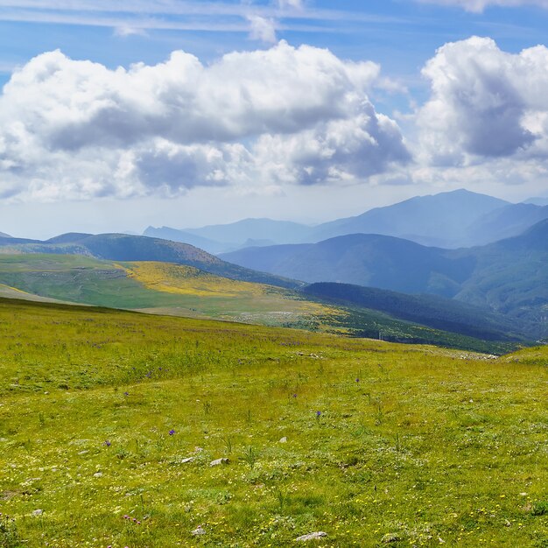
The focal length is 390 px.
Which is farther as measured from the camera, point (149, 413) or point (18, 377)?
point (18, 377)

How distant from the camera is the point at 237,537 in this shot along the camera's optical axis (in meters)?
11.9

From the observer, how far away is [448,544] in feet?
35.1

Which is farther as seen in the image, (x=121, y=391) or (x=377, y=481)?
(x=121, y=391)

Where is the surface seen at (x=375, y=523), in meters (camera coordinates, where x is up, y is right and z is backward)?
(-7.74, 3.14, -12.09)

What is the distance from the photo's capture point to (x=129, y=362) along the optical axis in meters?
40.7

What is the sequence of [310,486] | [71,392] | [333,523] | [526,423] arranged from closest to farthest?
[333,523], [310,486], [526,423], [71,392]

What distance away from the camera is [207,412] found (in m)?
25.5

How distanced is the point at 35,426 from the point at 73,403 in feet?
14.6

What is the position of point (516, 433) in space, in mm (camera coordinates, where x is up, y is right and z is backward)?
(-7210, 10924, -17562)

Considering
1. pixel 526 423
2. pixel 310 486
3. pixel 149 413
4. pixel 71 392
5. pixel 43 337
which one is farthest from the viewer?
pixel 43 337

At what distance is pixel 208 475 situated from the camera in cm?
1617

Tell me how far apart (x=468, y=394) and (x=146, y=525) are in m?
20.3

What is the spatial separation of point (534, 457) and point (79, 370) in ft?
117

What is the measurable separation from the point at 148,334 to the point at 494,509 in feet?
161

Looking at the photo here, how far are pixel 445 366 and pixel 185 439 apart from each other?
2655 centimetres

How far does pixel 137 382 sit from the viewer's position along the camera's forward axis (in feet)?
119

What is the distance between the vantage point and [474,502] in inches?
496

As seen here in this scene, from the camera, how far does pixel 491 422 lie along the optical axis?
1927cm

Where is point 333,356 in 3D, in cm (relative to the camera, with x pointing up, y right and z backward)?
(-1011, 722, -4756)

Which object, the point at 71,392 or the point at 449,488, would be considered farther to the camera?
the point at 71,392

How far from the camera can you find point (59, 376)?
34.6 m

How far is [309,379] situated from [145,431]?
50.4 feet
